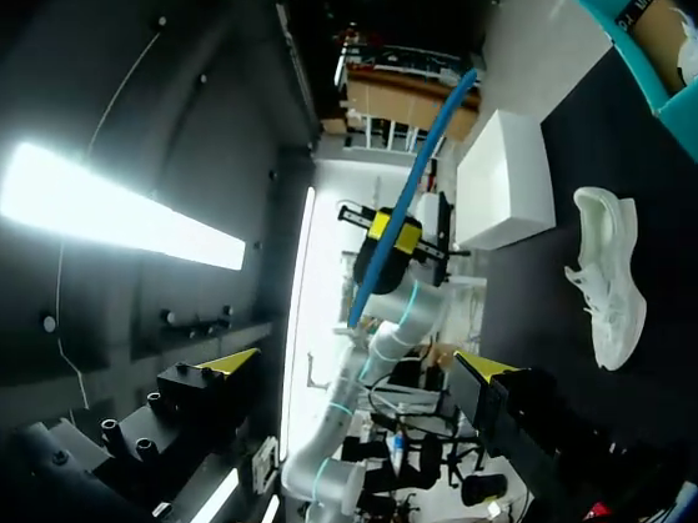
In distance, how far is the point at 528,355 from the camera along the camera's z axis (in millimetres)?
522

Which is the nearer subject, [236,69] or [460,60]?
[460,60]

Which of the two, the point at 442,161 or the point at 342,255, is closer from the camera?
the point at 342,255

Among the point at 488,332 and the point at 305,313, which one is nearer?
the point at 488,332

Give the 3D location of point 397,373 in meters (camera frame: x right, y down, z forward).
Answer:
(0.820, 1.918, 4.175)

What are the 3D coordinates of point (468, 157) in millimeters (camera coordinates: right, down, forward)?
(394, -344, 763)

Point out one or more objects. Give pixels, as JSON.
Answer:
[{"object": "insole", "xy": [423, 155]}, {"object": "shoe", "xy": [613, 273]}]

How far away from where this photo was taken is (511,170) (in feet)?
1.62

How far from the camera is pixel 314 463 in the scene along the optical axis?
17.93 inches

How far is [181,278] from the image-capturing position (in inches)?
106.67

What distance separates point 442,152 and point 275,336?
476.9 cm

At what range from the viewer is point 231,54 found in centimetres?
249.0

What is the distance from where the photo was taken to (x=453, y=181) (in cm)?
374.9

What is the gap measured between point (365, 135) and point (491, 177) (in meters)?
4.97

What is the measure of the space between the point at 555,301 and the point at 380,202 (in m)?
4.53

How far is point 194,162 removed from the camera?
260.2 cm

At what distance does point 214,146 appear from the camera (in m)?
2.91

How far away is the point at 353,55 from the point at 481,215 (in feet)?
10.19
